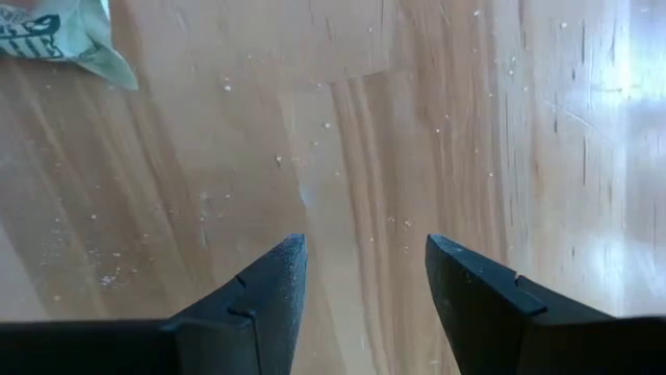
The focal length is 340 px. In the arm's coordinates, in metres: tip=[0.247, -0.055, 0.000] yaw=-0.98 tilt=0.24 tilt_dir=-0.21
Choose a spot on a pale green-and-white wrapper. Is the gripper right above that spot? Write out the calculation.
Pale green-and-white wrapper: at (60, 31)
Going straight down, the gripper lands at: (361, 233)
Error right in the image ≈ -0.085 m
Error up in the image ≈ 0.062 m
Image right, in the arm's axes = (cos(yaw), sin(yaw)) = (cos(-0.98), sin(-0.98)) = (0.557, -0.830)
Image up, in the arm's axes = (-sin(yaw), cos(yaw)) = (0.830, 0.557)
Move = error right × image right + error up × image up = -0.085 × (0.557, -0.830) + 0.062 × (0.830, 0.557) = (0.004, 0.105) m
New position = tip + move = (0.247, -0.055) + (0.004, 0.105) = (0.251, 0.050) m
Length of the move = √(0.004² + 0.105²) = 0.105 m
Lined up (within 0.02 m)? 0.105 ≥ 0.02, so no
